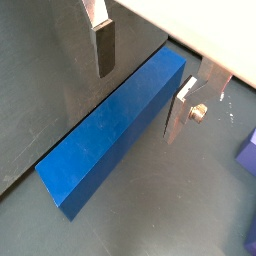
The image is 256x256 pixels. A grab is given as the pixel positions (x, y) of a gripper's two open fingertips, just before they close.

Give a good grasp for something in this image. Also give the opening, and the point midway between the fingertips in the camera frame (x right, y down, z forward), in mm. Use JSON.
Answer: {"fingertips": [[100, 102], [158, 144]], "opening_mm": 86, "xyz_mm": [3, -7, 194]}

